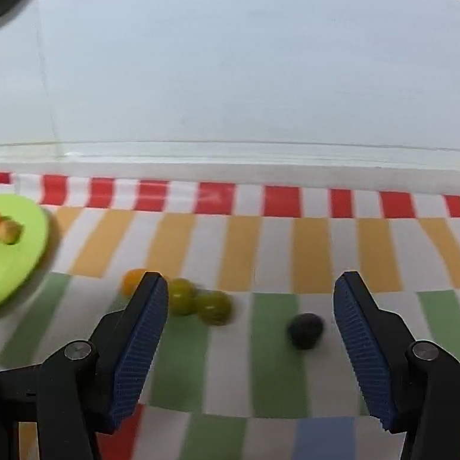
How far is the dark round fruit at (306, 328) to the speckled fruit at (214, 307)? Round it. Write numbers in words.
Three inches

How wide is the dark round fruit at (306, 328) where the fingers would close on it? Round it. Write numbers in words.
One inch

